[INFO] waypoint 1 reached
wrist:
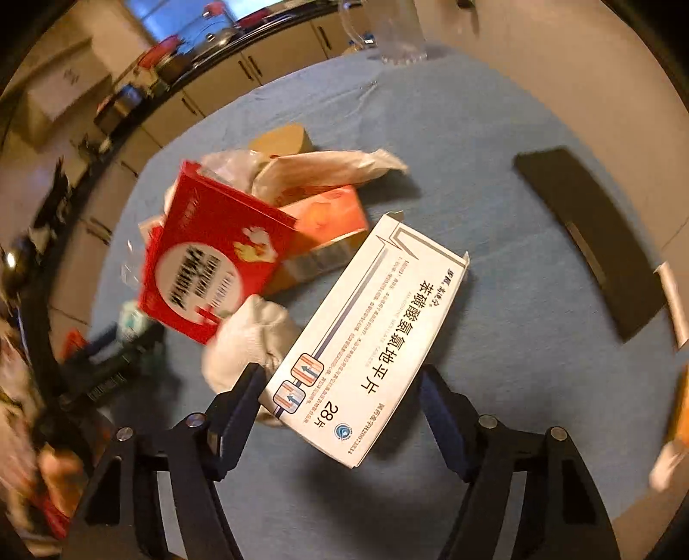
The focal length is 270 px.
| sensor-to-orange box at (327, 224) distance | 16.4 cm. |
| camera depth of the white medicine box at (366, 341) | 11.6 cm. |
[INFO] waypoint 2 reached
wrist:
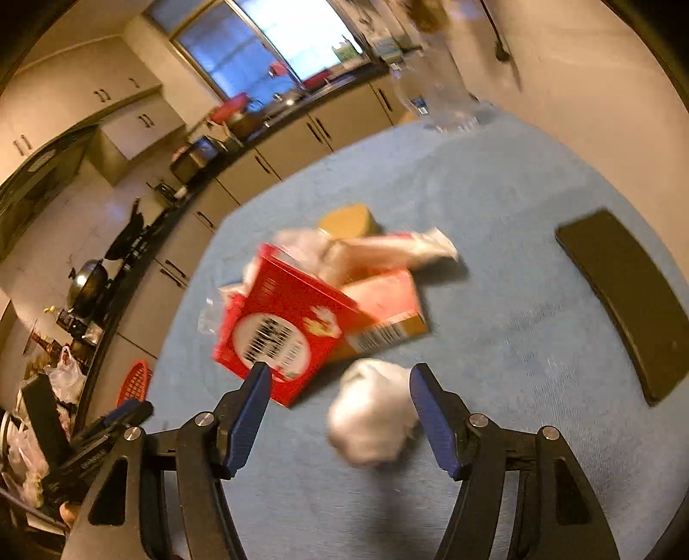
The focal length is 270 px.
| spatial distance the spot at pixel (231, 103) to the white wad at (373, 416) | 199.8 cm. |
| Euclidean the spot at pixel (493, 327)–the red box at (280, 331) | 15.1 cm. |
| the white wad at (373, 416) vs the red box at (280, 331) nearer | The white wad. |
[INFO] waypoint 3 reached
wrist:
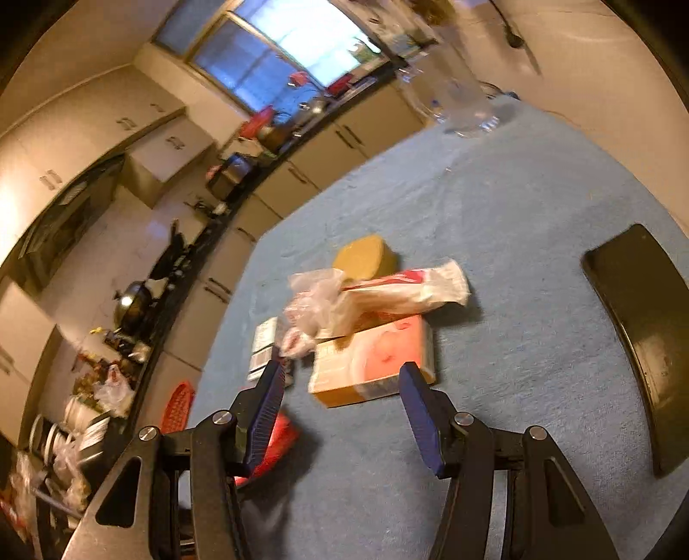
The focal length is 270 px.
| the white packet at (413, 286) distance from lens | 18.9 cm. |
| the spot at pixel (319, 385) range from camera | 21.2 cm. |
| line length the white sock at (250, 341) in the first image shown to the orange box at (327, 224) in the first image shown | 8.6 cm. |
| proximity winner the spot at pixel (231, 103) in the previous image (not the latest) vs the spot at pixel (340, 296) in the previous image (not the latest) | The spot at pixel (340, 296) in the previous image (not the latest). |
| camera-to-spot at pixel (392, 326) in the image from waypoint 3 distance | 19.8 cm. |
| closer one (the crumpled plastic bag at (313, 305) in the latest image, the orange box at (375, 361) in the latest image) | The orange box. |
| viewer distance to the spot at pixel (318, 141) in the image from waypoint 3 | 127.5 cm. |
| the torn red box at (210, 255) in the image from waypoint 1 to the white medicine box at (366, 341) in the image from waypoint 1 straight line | 9.8 cm. |
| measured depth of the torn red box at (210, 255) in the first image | 13.7 cm. |
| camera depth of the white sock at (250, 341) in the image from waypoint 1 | 13.1 cm. |
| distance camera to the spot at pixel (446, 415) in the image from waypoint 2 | 7.6 cm. |
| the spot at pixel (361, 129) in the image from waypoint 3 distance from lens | 119.4 cm. |
